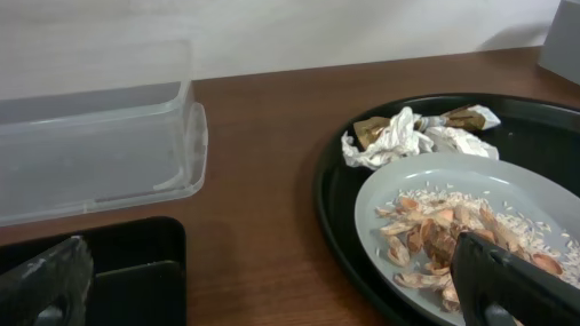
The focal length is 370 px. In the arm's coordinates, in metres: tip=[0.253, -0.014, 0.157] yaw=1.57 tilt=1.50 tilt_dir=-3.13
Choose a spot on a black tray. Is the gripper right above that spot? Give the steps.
Black tray: at (575, 145)
Where the gripper would land: below the picture
Gap right in the picture ≈ 0.314 m
Gap up in the picture ≈ 0.269 m
Picture right, in the arm's axes = (cos(yaw), sin(yaw)) = (cos(1.57), sin(1.57)) = (0.001, 1.000)
Picture up, in the arm's axes = (-sin(yaw), cos(yaw)) = (-1.000, 0.001)
Move = gap right × picture right + gap up × picture up = 0.314 × (0.001, 1.000) + 0.269 × (-1.000, 0.001) = (-0.269, 0.314) m
Target = tip + move = (0.253, -0.014) + (-0.269, 0.314) = (-0.016, 0.300) m
Length of the move = √((-0.269)² + 0.314²) = 0.413 m
Lined up (within 0.02 m)? 0.413 ≥ 0.02, so no
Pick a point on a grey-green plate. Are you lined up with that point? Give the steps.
Grey-green plate: at (476, 174)
Where the gripper would land: below the picture
Gap right in the picture ≈ 0.179 m
Gap up in the picture ≈ 0.213 m
Picture right, in the arm's axes = (cos(yaw), sin(yaw)) = (cos(1.57), sin(1.57)) = (0.001, 1.000)
Picture up, in the arm's axes = (-sin(yaw), cos(yaw)) = (-1.000, 0.001)
Move = gap right × picture right + gap up × picture up = 0.179 × (0.001, 1.000) + 0.213 × (-1.000, 0.001) = (-0.213, 0.179) m
Target = tip + move = (0.253, -0.014) + (-0.213, 0.179) = (0.040, 0.165) m
Length of the move = √((-0.213)² + 0.179²) = 0.278 m
Lined up (within 0.02 m)? 0.278 ≥ 0.02, so no
